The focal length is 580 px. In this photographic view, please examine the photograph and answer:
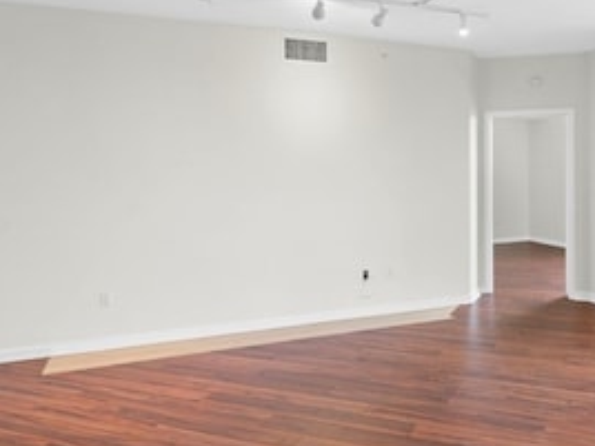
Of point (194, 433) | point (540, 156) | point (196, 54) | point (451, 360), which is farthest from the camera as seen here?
point (540, 156)

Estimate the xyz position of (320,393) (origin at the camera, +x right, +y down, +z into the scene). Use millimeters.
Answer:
(196, 1075, 3930)

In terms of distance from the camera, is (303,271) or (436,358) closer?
(436,358)

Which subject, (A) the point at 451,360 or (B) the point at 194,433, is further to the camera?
(A) the point at 451,360

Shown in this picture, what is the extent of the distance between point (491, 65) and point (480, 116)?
596mm

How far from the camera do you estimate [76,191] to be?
5.10 meters

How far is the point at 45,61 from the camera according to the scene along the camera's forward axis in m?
4.95

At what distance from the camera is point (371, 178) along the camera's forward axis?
5749 millimetres

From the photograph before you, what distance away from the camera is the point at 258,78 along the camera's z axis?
534 cm

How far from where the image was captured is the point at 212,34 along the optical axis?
5.19 meters

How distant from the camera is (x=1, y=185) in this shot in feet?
16.3

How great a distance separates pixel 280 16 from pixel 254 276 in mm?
2296

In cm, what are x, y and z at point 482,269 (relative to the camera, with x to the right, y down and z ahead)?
(216, 53, 650)

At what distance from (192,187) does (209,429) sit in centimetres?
232

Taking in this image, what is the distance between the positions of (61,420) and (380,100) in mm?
3634

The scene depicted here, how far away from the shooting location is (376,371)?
426 cm

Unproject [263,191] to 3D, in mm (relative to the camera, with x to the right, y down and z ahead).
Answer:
(-256, -309, 5487)

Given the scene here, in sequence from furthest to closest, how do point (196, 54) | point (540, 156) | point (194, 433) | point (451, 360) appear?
point (540, 156)
point (196, 54)
point (451, 360)
point (194, 433)

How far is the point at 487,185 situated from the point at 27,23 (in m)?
4.50

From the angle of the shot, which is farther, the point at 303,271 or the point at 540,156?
the point at 540,156

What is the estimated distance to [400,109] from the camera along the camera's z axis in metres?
5.74

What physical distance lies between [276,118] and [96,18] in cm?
162

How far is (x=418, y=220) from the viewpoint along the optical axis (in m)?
5.93
